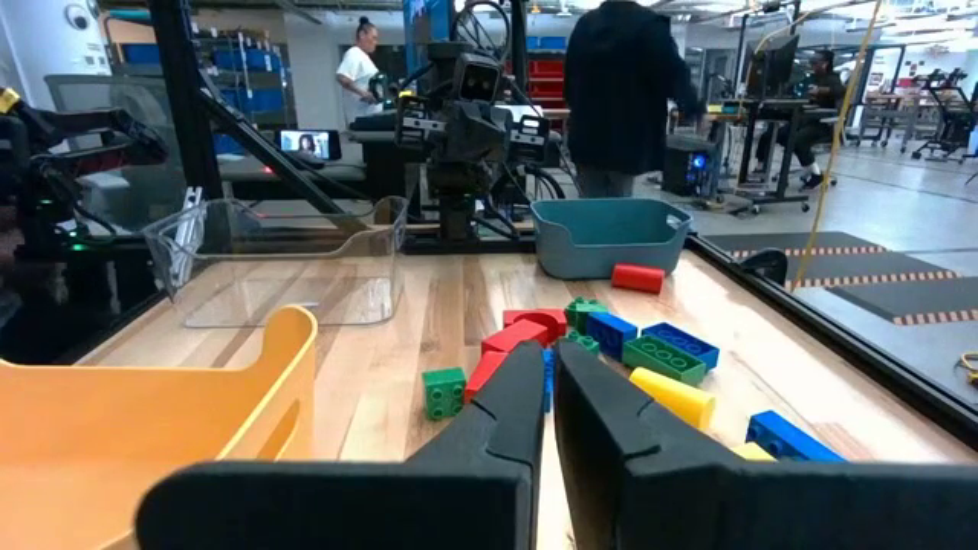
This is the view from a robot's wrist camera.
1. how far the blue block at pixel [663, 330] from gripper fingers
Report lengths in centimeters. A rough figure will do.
around 40 cm
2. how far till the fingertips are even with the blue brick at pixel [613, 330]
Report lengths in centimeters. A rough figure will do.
around 32 cm
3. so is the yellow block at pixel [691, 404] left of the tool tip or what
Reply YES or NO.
NO
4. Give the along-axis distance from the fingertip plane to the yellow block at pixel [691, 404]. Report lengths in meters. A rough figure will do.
around 0.21 m
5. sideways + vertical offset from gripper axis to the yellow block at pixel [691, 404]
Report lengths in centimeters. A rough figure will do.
13 cm right, then 16 cm down
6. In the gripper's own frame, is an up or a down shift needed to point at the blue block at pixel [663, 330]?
down
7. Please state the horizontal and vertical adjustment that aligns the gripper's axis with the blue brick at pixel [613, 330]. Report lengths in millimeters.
99 mm right, then 154 mm down
